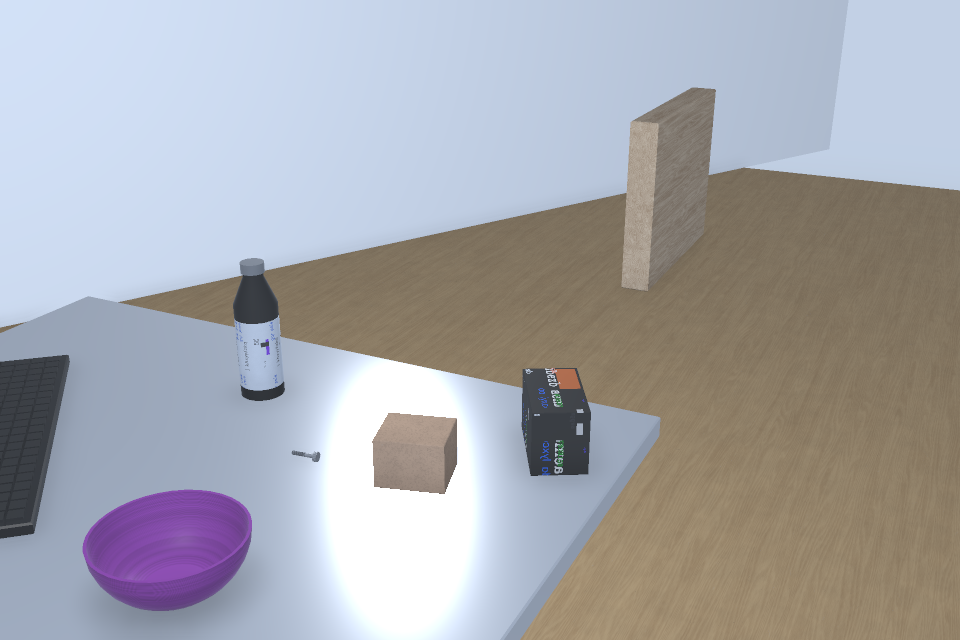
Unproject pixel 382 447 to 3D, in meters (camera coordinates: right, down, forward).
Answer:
(-0.105, 0.137, 1.104)

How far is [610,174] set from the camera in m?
4.789

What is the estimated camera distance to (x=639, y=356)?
3.132 meters

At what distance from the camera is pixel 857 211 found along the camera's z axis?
4.597 meters

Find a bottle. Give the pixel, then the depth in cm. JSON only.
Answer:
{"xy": [258, 334], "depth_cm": 128.6}

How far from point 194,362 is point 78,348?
0.185 metres

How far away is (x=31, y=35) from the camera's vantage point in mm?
3134

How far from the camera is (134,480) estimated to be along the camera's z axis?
113.9 centimetres

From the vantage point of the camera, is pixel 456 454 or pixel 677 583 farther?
pixel 677 583

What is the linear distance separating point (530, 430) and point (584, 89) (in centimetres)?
360.5

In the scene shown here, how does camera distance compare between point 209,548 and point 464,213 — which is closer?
point 209,548

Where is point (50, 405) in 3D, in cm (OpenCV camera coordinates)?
(-53.4, 10.6, 127.7)

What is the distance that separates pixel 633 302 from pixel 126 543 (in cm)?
272.9

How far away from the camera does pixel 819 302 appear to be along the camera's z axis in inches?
139.93

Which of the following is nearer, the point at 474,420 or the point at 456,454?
the point at 456,454

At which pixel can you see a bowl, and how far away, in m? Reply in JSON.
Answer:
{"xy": [169, 548], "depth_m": 0.999}

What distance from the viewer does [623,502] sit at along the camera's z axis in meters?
2.371

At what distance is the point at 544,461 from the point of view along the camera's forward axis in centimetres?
114.1

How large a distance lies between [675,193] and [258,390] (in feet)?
8.865
